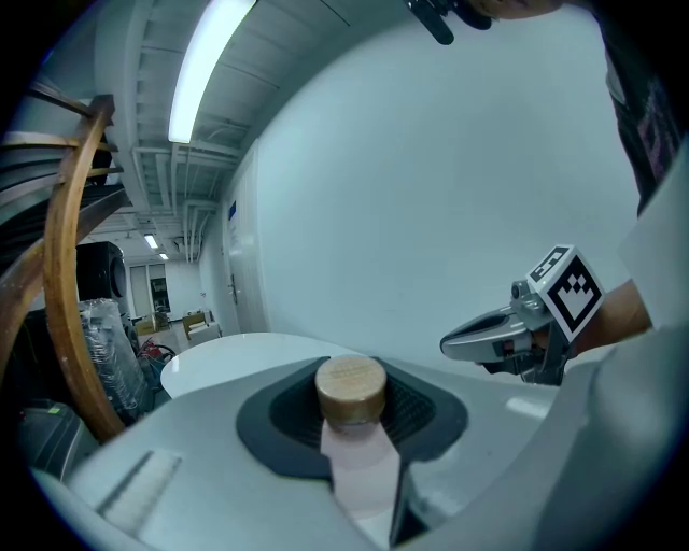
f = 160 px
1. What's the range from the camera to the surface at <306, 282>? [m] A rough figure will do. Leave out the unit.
0.69
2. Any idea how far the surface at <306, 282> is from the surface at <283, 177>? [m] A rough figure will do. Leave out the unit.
0.55
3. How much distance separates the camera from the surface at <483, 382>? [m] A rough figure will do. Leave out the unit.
0.29
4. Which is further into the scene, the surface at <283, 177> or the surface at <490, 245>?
surface at <283, 177>
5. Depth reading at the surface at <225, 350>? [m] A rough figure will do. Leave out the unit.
0.59
